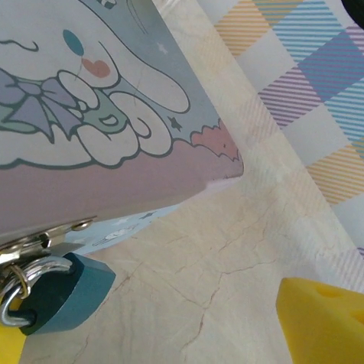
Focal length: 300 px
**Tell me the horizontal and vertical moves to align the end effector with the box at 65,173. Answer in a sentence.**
Along its own axes, the gripper should go toward the box at 65,173 by 1.7 cm left and 4.9 cm up.

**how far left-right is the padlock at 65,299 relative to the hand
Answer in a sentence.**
The sideways correction needed to align the end effector with the padlock at 65,299 is 2.4 cm left.

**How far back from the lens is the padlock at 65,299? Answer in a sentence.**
The z-distance from the camera to the padlock at 65,299 is 8.2 cm.

